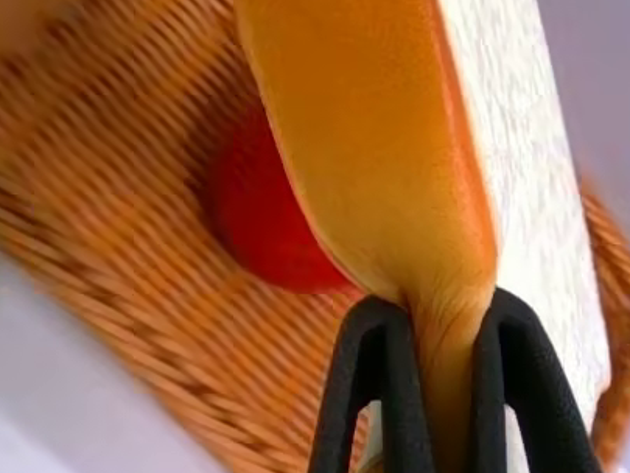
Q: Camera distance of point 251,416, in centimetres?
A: Depth: 29 centimetres.
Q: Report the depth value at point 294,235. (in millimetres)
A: Maybe 339 millimetres.
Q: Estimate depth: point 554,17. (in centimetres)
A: Roughly 39 centimetres from the viewpoint.
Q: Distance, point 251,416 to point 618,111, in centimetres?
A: I'd say 20 centimetres.
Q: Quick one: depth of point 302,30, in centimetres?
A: Looks like 11 centimetres.
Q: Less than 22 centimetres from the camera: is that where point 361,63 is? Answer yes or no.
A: yes
